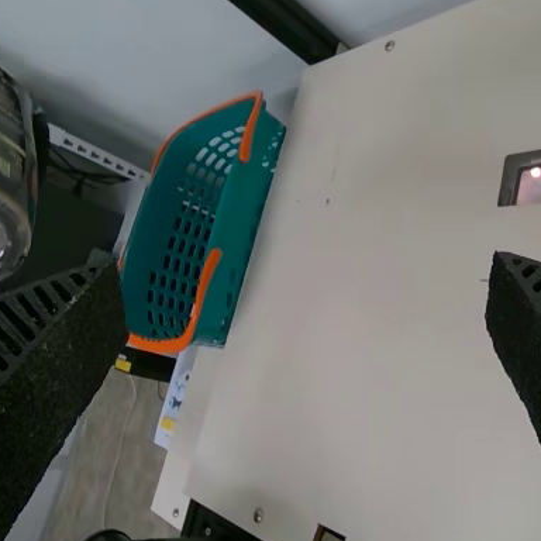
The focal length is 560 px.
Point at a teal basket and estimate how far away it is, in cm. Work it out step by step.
Pixel: (188, 254)
Opposite edges: (159, 353), (231, 102)
Size in the image = √((231 − 159)² + (353 − 102)²) = 261 px
True size ≈ 39.6 cm
Depth = focal length × true size ÷ size in the image = 560 × 39.6 ÷ 261 = 85.0 cm
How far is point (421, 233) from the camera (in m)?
0.546
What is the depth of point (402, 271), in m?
0.548
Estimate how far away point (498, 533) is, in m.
0.402
